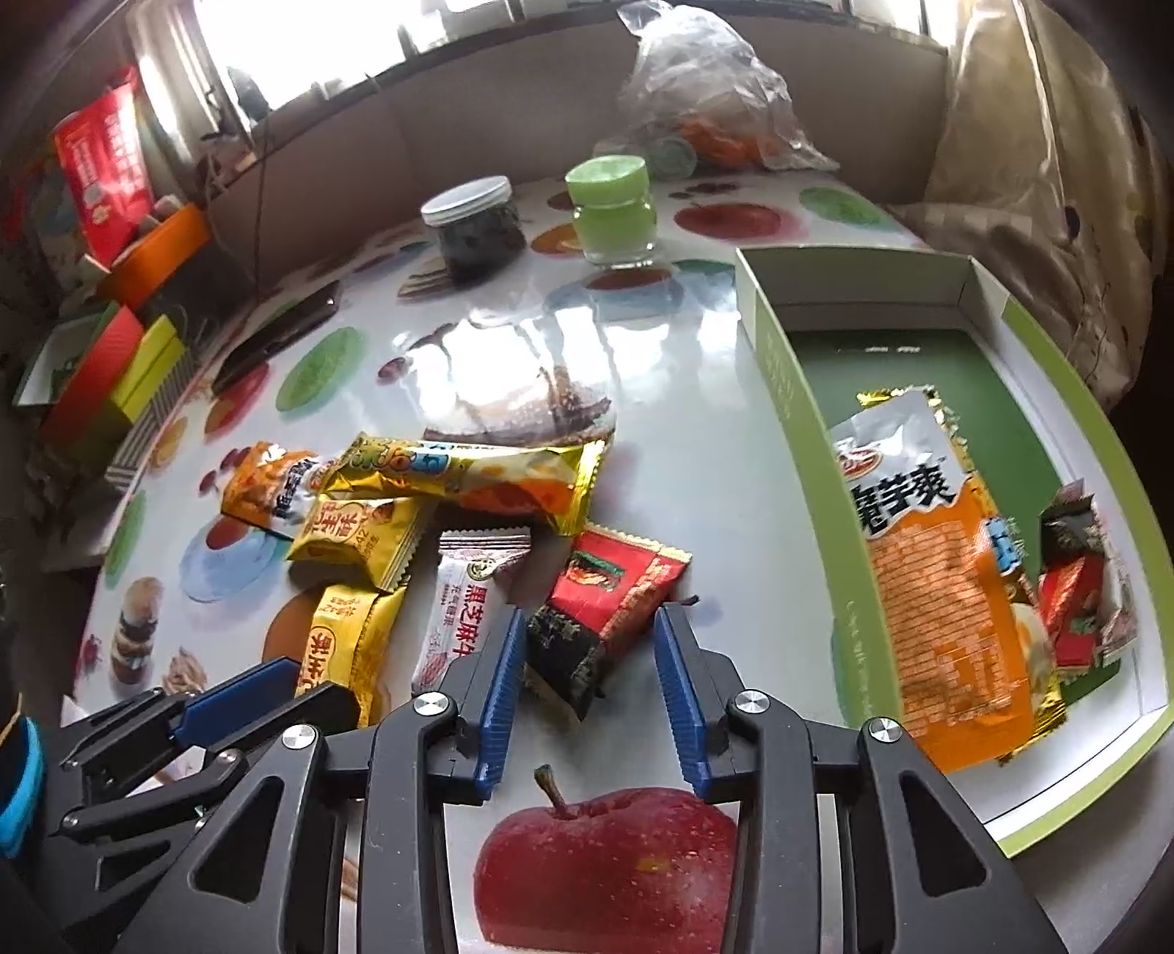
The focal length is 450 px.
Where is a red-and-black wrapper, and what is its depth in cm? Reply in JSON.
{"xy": [603, 616], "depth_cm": 12.4}
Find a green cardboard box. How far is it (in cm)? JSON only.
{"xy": [790, 382], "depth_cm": 13.9}
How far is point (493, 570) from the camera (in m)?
0.134
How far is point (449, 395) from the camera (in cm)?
22.0
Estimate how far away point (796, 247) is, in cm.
17.2
